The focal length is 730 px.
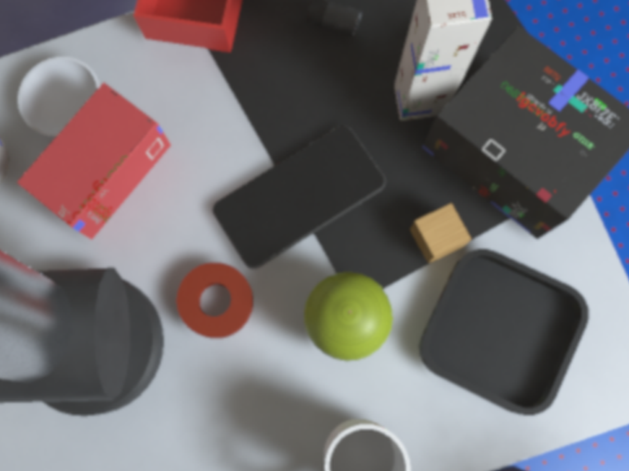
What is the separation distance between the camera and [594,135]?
0.629 metres

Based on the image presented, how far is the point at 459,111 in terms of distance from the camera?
634 mm

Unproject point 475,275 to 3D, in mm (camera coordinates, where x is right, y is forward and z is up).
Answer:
(150, 694, -37)

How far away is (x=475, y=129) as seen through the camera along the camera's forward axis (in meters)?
0.631

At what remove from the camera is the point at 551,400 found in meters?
0.654

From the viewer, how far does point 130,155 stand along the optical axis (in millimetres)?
653

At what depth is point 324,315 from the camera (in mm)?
620

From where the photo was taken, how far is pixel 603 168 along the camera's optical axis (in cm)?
62.4

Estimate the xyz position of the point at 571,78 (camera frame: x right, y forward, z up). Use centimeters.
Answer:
(21.8, 63.9, 13.4)

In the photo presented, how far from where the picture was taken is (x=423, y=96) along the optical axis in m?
0.669

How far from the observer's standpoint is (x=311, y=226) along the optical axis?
2.283ft
